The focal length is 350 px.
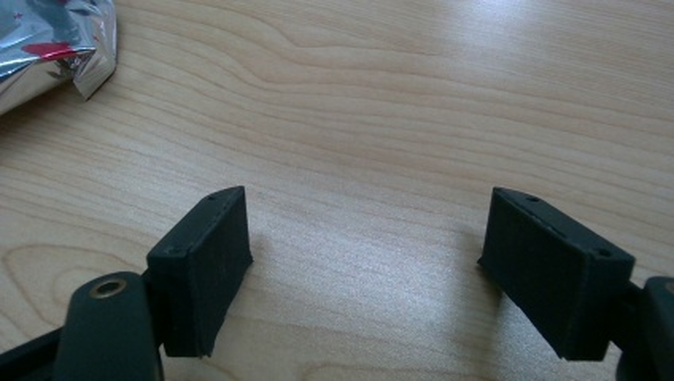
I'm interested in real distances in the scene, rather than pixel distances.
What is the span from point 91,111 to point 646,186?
204mm

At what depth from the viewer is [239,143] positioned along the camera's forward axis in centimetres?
12.7

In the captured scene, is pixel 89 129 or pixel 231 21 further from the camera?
pixel 231 21

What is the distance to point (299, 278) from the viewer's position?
103 mm

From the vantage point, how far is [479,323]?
96 millimetres

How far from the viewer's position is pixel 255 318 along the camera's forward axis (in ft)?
0.319

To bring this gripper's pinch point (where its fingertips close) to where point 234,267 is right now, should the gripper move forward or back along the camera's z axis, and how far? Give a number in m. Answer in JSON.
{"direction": "back", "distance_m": 0.032}

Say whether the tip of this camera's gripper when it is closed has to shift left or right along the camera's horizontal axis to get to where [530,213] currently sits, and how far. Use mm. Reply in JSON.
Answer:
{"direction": "right", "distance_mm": 33}

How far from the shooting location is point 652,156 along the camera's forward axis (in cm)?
12.3

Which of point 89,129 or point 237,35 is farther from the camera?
point 237,35

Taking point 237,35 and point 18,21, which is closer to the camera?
point 18,21

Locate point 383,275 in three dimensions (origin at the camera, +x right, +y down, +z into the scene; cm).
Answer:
(1.4, 2.5, 10.3)

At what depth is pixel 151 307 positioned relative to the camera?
0.062 m

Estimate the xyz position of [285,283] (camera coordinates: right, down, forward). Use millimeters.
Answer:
(-15, 28, 102)

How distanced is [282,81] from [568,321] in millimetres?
123

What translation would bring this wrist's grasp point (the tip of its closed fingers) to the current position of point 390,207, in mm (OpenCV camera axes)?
(9, -1, 2)

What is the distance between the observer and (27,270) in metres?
0.104

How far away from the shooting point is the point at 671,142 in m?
0.125

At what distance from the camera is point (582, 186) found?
117mm

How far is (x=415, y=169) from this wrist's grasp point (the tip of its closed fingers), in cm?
2.5

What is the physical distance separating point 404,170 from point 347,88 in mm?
44

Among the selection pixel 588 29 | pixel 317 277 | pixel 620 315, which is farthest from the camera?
pixel 588 29

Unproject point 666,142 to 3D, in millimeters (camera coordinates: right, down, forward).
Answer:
(120, -18, 125)

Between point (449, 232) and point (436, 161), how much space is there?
0.027m

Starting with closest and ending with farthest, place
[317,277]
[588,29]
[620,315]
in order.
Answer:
[620,315], [317,277], [588,29]

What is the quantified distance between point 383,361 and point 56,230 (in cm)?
10.9

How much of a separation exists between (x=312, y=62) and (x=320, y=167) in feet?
0.175
